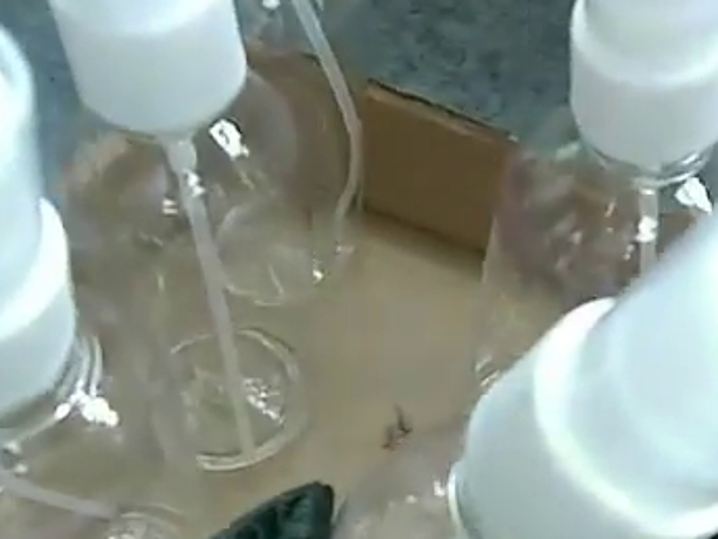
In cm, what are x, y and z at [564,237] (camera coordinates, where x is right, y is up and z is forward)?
(3.3, 0.5, 14.8)

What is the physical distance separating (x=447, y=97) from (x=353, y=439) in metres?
0.114

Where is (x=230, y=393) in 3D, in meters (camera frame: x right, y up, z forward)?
(-0.029, -0.028, 0.217)

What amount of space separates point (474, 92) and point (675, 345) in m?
0.225

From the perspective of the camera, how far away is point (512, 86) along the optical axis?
11.17 inches

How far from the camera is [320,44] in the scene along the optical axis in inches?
7.12

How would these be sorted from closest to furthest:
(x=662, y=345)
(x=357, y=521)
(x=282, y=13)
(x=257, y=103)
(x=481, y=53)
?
(x=662, y=345)
(x=357, y=521)
(x=257, y=103)
(x=282, y=13)
(x=481, y=53)

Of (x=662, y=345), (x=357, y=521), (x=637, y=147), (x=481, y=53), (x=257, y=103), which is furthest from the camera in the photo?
(x=481, y=53)

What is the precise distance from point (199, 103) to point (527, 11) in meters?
0.197

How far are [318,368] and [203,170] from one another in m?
0.087

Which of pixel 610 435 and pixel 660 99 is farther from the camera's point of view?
pixel 660 99

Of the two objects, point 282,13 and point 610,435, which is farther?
point 282,13

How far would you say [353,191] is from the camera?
23.0 centimetres

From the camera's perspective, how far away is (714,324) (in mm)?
61

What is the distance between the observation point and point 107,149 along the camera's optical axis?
0.143 meters

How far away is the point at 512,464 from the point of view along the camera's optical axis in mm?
81

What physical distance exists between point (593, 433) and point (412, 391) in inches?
6.01

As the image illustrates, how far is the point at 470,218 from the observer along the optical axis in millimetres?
237

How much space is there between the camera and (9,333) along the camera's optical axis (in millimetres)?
93

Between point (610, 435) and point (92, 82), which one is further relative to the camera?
point (92, 82)

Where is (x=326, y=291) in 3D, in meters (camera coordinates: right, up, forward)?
(-0.008, -0.006, 0.238)

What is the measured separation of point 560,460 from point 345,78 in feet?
0.438

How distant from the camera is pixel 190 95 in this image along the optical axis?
12.8cm
